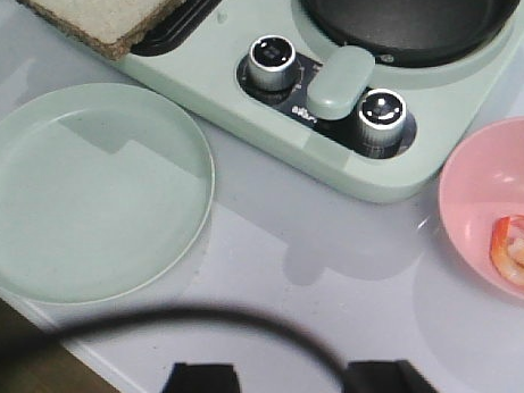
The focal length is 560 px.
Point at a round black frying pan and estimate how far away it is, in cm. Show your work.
Location: (410, 30)
Edge pixels: (322, 30), (499, 30)
Apparent size = 499 - 322 = 177 px
True size ≈ 12.2 cm
Distance = focal length × true size / apparent size = 560 × 12.2 / 177 = 38.6 cm
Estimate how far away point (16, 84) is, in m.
0.48
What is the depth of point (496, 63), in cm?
39.7
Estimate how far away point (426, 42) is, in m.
0.41
